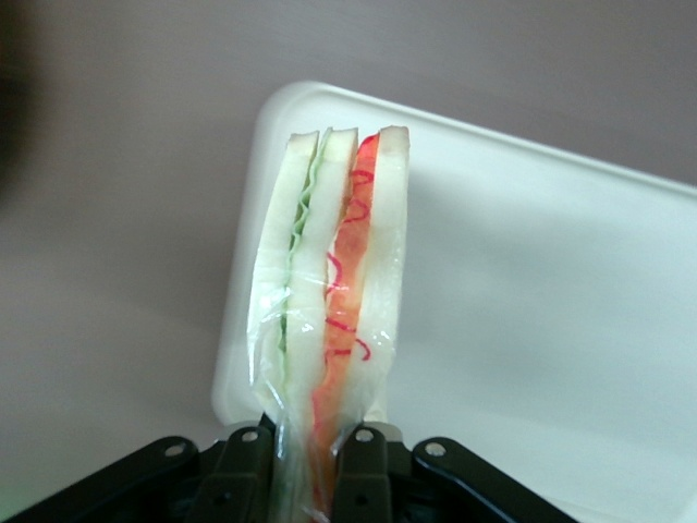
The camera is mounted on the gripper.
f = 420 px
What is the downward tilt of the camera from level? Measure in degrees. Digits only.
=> 70
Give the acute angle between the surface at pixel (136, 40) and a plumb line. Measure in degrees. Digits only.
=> 90
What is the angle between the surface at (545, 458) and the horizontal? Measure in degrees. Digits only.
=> 0
